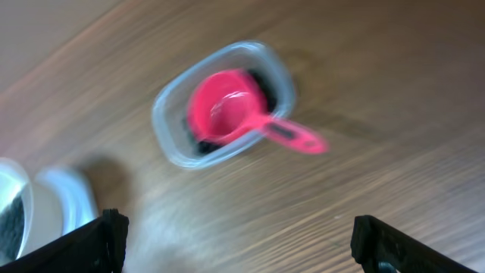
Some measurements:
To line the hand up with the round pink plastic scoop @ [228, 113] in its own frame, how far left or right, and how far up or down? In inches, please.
left: 0.7 inches; down: 1.5 inches
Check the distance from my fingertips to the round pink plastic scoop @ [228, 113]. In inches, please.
9.6 inches
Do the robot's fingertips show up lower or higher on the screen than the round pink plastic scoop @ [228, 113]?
lower
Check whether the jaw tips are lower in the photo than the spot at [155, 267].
no
